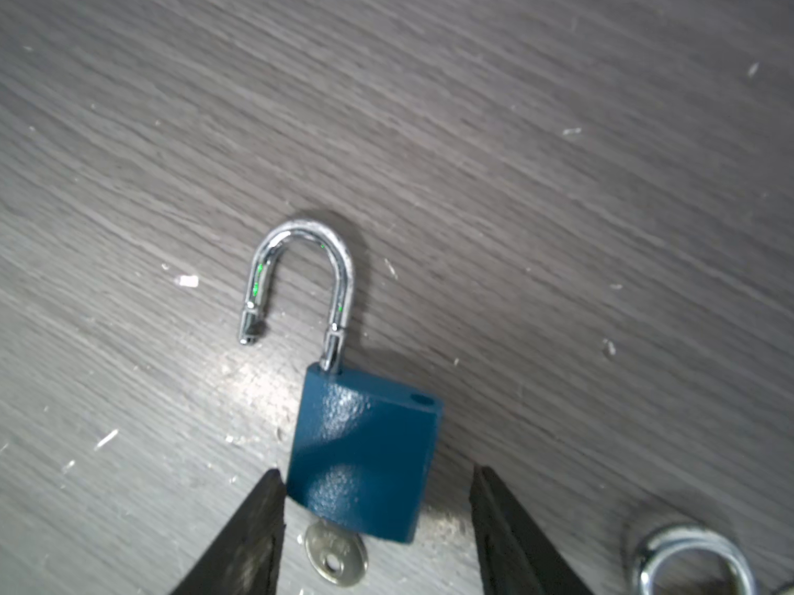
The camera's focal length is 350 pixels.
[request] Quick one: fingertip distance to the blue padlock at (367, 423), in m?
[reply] 0.019 meters from the fingertips.
